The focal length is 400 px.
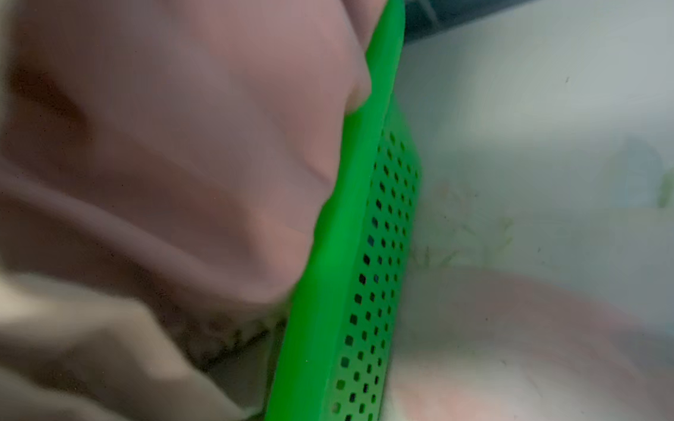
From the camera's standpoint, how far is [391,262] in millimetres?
191

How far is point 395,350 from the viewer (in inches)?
7.66

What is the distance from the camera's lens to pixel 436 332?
186 millimetres

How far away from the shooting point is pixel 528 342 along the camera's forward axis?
0.525 ft

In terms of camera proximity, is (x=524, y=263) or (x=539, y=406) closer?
(x=539, y=406)

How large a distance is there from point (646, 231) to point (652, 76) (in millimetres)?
71

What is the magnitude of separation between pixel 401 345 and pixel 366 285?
4.6 centimetres

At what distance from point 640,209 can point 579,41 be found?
0.310 ft

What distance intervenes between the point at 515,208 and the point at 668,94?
0.256 feet

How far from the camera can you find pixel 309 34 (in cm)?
10.3

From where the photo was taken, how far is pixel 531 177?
189 mm

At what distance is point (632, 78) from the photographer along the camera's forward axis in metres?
0.18

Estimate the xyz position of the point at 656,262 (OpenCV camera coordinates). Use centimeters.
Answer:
(12.4, 1.9, 14.4)

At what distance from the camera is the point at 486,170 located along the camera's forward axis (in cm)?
20.5

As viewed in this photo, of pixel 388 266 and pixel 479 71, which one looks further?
pixel 479 71

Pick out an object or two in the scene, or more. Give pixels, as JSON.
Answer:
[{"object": "green mesh basket", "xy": [328, 310]}]

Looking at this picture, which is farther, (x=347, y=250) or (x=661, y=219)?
(x=661, y=219)

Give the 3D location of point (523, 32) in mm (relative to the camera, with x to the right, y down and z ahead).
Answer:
(107, -95, 227)
